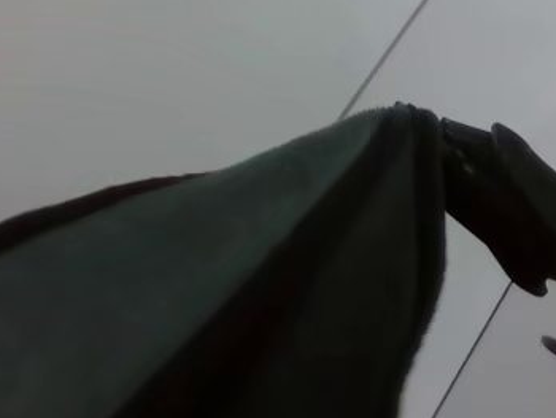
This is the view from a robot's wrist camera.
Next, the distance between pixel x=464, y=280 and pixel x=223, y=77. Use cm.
roughly 41.4 cm
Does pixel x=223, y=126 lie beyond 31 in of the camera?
Nope.
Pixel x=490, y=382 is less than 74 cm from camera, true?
Nope.
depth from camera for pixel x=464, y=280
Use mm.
It's about 942 mm away.
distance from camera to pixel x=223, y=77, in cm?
Looks like 62.4 cm.
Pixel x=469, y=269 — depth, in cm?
Close to 94.3 cm.
